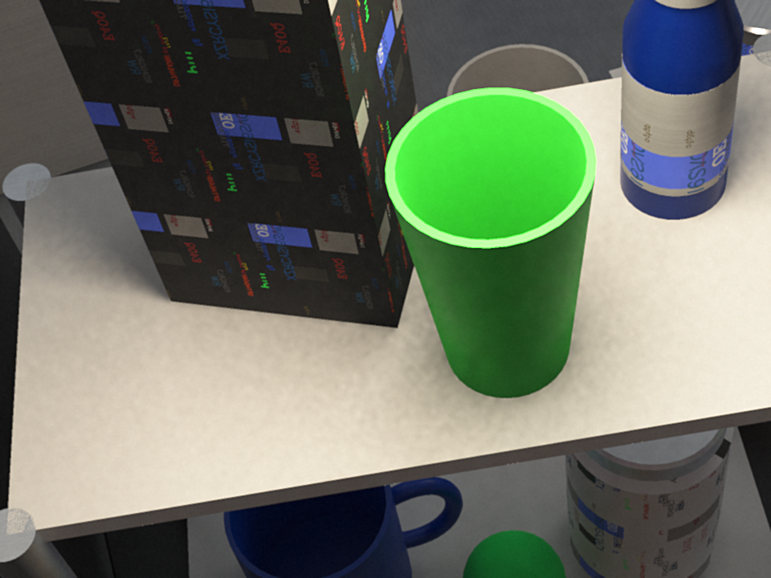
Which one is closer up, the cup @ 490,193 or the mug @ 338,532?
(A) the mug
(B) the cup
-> B
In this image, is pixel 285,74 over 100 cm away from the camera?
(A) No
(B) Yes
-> A
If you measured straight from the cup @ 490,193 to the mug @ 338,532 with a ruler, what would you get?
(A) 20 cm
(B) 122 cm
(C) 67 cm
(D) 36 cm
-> D
